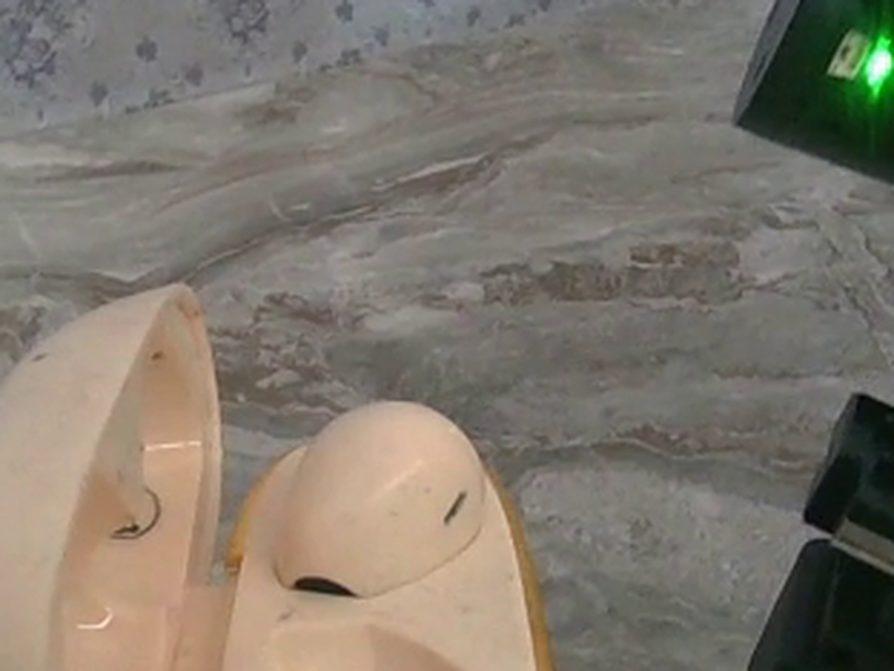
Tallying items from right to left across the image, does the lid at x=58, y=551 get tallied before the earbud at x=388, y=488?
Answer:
no
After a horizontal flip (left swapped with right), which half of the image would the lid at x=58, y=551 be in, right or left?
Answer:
right
